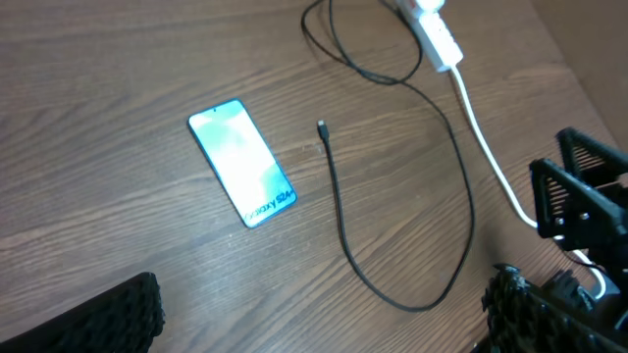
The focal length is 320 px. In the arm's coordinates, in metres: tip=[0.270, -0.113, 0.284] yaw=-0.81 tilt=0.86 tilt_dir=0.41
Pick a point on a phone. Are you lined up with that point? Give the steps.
Phone: at (249, 173)
Spot straight below the gripper: (215, 287)
Gap right in the image ≈ 0.026 m
Gap up in the image ≈ 0.135 m
Image right, in the arm's axes = (cos(yaw), sin(yaw)) = (cos(-0.81), sin(-0.81)) = (0.689, -0.724)
Image up, in the arm's axes = (-sin(yaw), cos(yaw)) = (0.724, 0.689)
Move = gap right × image right + gap up × image up = 0.026 × (0.689, -0.724) + 0.135 × (0.724, 0.689) = (0.116, 0.074) m
New position = tip + move = (0.270, -0.113) + (0.116, 0.074) = (0.386, -0.039) m
Length of the move = √(0.116² + 0.074²) = 0.138 m
Lined up (within 0.02 m)? 0.138 ≥ 0.02, so no
